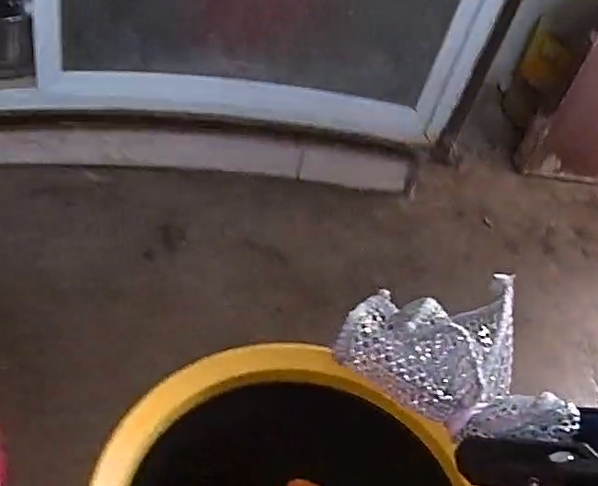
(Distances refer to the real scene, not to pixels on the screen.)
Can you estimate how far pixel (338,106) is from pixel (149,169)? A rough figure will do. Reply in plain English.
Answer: A string stretched from pixel (149,169) to pixel (338,106) would measure 32 cm.
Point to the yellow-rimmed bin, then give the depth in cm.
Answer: (117,445), 32 cm
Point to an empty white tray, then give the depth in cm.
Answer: I can't spot any empty white tray.
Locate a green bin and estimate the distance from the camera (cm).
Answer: I don't see the green bin anywhere in the frame.
